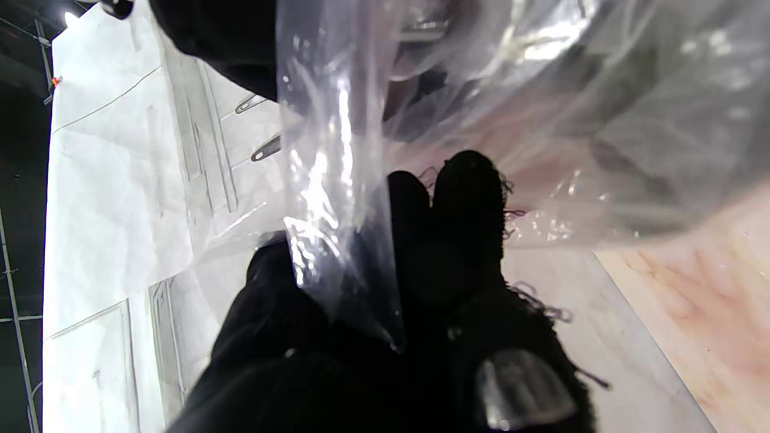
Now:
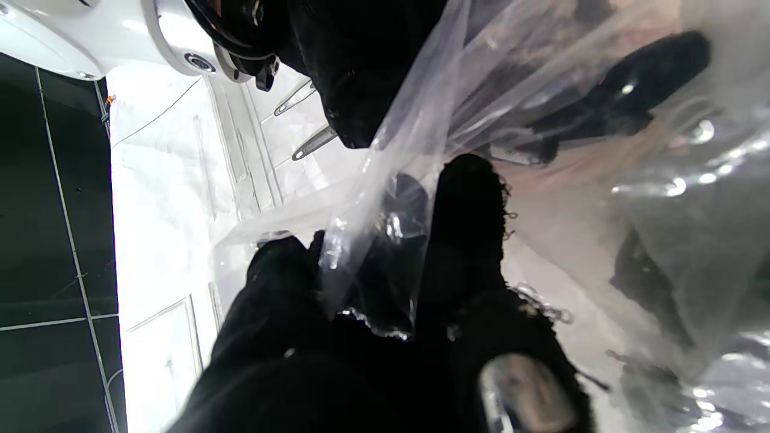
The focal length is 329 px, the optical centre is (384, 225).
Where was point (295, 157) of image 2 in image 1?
[254, 158]
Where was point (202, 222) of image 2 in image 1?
[147, 220]
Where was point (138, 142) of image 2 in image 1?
[83, 130]
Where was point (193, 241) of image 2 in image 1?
[135, 240]
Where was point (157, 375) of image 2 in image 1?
[82, 387]
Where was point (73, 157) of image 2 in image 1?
[13, 140]
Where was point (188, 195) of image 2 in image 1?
[134, 190]
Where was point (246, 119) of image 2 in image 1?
[205, 115]
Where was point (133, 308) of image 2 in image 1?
[60, 311]
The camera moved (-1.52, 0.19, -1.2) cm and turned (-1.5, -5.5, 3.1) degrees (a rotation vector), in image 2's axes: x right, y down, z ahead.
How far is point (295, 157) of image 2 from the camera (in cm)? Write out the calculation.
In image 1: (254, 158)
Lens distortion: small
With the camera's turn undone = (254, 158) rotated by (1.5, 5.5, -3.1) degrees = (285, 157)
Shift in x = 285 - 295 = -10 px
Pixels from centre = 285 - 384 = -99 px
Depth = (focal length × move right - pixels from centre × move ahead) / shift = (329 × (-1.52) - (-99) × (-1.2)) / (-10) = (-500.08 - 118.8) / (-10) = -618.88 / (-10) = 61.9 cm
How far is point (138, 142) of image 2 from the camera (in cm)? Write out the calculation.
In image 1: (83, 130)
Lens distortion: small
With the camera's turn undone = (83, 130) rotated by (1.5, 5.5, -3.1) degrees = (130, 143)
Shift in x = 130 - 138 = -8 px, too small to triangulate
Estimated depth ≈ 79.7 cm
